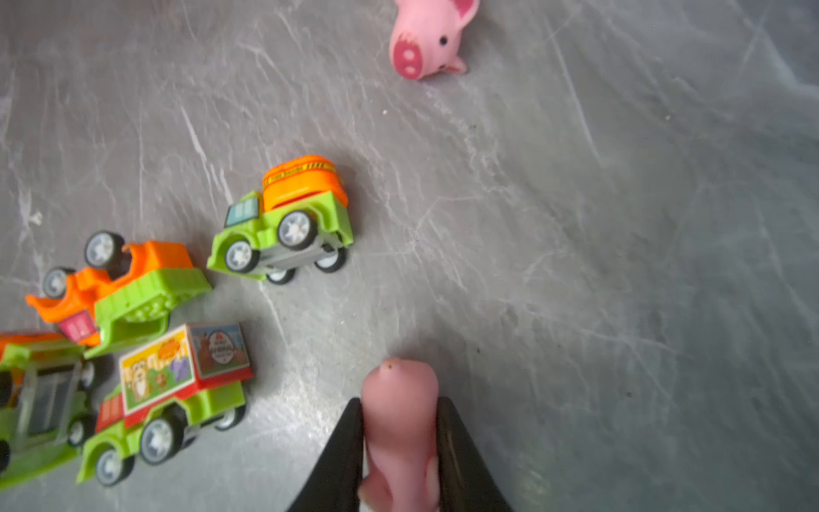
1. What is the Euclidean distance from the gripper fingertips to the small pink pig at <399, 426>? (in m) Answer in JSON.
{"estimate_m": 0.011}
